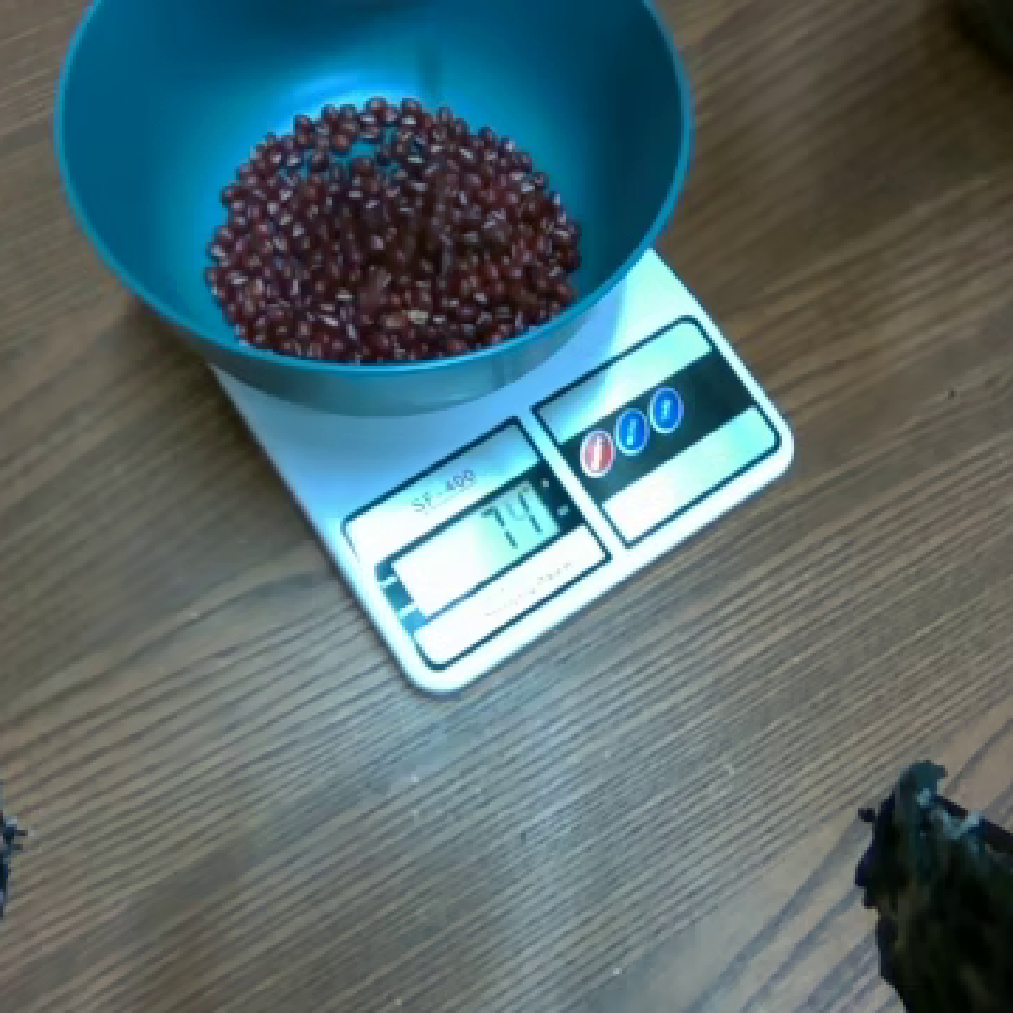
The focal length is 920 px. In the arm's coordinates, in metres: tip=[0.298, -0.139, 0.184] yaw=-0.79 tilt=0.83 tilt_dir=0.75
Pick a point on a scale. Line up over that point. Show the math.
Scale: pixel (493, 505)
Spot straight below the gripper: (428, 853)
Offset right in the image ≈ 0.019 m
Offset up in the image ≈ 0.105 m
Image right, in the arm's axes = (cos(yaw), sin(yaw)) = (cos(-0.79), sin(-0.79)) = (0.704, -0.710)
Image up, in the arm's axes = (-sin(yaw), cos(yaw)) = (0.710, 0.704)
Move = offset right × image right + offset up × image up = 0.019 × (0.704, -0.710) + 0.105 × (0.710, 0.704) = (0.088, 0.060) m
Target = tip + move = (0.298, -0.139) + (0.088, 0.060) = (0.386, -0.079) m
Length of the move = √(0.088² + 0.060²) = 0.107 m
Already lined up (within 0.02 m)? 0.107 ≥ 0.02, so no
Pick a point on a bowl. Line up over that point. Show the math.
Bowl: pixel (195, 74)
Spot straight below the gripper: (428, 853)
Offset right in the image ≈ -0.077 m
Offset up in the image ≈ 0.225 m
Image right, in the arm's axes = (cos(yaw), sin(yaw)) = (cos(-0.79), sin(-0.79)) = (0.704, -0.710)
Image up, in the arm's axes = (-sin(yaw), cos(yaw)) = (0.710, 0.704)
Move = offset right × image right + offset up × image up = -0.077 × (0.704, -0.710) + 0.225 × (0.710, 0.704) = (0.106, 0.213) m
Target = tip + move = (0.298, -0.139) + (0.106, 0.213) = (0.404, 0.074) m
Length of the move = √(0.106² + 0.213²) = 0.238 m
Already lined up (within 0.02 m)? 0.238 ≥ 0.02, so no
